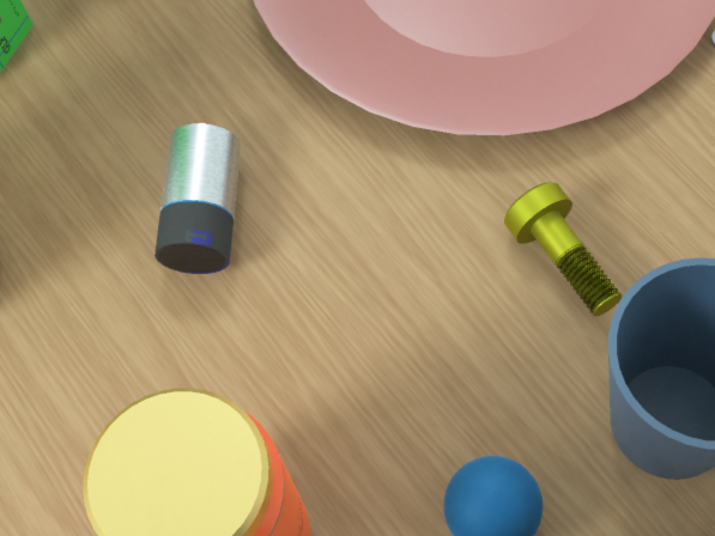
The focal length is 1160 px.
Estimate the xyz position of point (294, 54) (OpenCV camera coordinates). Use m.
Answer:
(-0.031, -0.104, 0.565)

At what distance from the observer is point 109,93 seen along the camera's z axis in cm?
58.2

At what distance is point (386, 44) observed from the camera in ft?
1.883

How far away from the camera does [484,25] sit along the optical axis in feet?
1.901

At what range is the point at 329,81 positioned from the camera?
0.557 meters

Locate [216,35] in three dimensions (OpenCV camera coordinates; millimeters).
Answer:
(-72, -118, 593)

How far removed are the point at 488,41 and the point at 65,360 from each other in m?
0.254

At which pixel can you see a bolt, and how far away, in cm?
(561, 243), 50.5 cm

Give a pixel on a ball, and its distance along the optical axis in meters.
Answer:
(492, 506), 0.442 meters

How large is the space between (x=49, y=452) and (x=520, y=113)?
0.261 meters

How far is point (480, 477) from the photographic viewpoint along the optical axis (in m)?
0.449

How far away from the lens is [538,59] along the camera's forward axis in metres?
0.566

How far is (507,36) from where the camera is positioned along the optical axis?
57.6 centimetres

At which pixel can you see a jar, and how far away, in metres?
(193, 486), 0.380 metres

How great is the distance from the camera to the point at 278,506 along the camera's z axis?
395 mm
